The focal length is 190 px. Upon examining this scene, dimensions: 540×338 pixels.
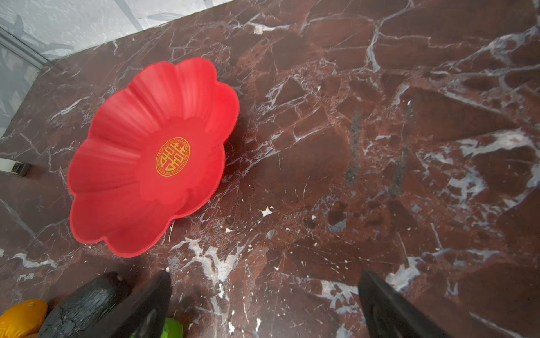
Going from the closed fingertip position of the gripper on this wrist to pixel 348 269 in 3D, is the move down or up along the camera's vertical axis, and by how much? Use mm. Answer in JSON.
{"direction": "down", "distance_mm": 36}

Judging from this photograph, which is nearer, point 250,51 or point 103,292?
point 103,292

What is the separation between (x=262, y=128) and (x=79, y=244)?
0.315m

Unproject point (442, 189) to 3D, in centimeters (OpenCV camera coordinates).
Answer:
(16.7, 1.7, 17.7)

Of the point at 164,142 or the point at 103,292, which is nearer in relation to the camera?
the point at 103,292

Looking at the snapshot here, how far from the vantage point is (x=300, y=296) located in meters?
0.181

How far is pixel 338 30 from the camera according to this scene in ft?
0.908

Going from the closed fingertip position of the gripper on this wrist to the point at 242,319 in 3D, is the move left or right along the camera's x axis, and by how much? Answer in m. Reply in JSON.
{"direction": "left", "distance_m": 0.019}

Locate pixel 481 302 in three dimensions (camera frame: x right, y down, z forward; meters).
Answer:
(0.167, 0.094, 0.146)

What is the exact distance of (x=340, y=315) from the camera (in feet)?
0.549

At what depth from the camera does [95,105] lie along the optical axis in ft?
1.310

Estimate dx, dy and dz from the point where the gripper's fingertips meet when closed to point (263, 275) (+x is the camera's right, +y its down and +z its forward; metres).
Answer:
(0.002, 0.051, 0.102)

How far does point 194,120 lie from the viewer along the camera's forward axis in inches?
11.64

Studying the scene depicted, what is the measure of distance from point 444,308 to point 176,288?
25.3 cm

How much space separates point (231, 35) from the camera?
34.6cm

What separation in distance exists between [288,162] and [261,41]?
213mm

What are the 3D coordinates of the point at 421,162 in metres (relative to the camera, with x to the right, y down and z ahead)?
(0.158, -0.007, 0.189)

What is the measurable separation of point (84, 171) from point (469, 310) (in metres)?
0.442

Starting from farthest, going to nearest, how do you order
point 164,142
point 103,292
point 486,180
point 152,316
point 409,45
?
point 164,142, point 409,45, point 103,292, point 486,180, point 152,316

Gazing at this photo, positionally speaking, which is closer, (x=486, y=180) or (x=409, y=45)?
(x=486, y=180)

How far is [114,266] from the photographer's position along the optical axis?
25.2cm

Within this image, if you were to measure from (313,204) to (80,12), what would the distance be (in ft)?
2.257

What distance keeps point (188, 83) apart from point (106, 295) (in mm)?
263

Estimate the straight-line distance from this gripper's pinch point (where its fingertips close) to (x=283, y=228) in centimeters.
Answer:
11.4

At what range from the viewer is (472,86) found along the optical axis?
0.200m

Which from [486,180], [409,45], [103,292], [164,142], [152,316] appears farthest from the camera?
[164,142]

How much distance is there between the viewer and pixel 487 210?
163mm
